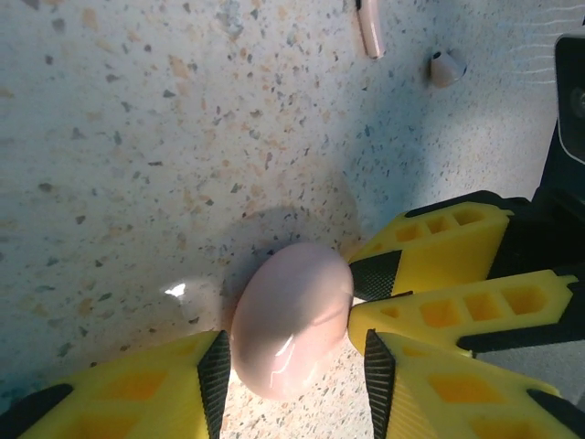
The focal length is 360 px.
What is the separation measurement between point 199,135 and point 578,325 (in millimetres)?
105

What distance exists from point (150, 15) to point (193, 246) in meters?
0.052

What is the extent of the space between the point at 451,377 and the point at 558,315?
1.84 inches

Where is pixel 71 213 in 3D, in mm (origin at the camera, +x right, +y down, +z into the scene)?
(-42, -1, 67)

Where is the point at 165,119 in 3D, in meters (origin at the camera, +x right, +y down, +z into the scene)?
(-0.028, -0.022, 0.077)

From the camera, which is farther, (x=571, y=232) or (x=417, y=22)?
(x=417, y=22)

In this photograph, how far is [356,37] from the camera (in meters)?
0.121

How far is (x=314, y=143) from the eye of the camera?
4.62 inches

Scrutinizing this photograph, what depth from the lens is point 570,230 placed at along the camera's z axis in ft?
0.410

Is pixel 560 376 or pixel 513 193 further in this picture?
pixel 513 193

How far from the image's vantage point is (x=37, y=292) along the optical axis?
0.217 ft

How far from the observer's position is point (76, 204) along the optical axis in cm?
6.8

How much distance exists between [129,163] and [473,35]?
208 mm

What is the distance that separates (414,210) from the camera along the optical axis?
0.153 metres

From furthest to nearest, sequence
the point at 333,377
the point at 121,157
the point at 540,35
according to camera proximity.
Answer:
1. the point at 540,35
2. the point at 333,377
3. the point at 121,157

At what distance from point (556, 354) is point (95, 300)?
111 millimetres

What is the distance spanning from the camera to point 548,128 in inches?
20.00

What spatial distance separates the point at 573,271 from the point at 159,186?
0.116 m

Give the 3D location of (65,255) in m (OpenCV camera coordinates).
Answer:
(-0.044, 0.007, 0.068)

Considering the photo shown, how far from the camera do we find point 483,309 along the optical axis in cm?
10.6

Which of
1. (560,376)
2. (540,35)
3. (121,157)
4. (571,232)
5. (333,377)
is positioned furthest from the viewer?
(540,35)

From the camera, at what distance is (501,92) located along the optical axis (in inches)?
10.84

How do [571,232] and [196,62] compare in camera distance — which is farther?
[571,232]
